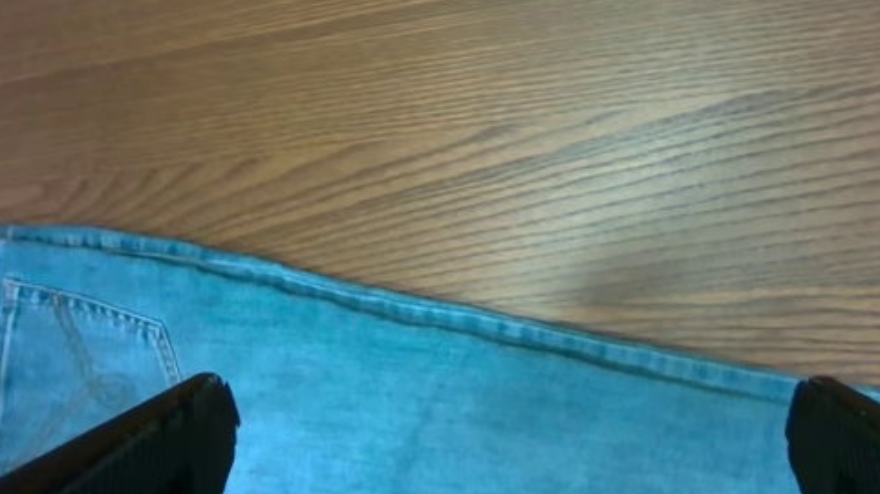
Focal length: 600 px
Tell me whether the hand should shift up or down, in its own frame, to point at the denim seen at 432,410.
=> down
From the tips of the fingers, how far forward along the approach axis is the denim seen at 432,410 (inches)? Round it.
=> 9
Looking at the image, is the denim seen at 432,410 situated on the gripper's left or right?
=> left
